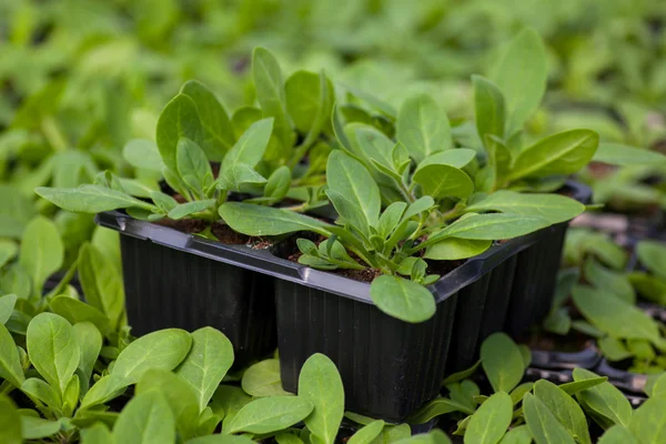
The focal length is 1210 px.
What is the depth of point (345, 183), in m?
0.459
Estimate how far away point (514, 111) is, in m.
0.529
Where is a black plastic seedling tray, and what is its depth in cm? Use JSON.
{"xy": [333, 308], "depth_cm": 44.1}
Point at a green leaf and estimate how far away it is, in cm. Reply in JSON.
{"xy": [91, 199], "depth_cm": 44.9}
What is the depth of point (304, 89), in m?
0.514
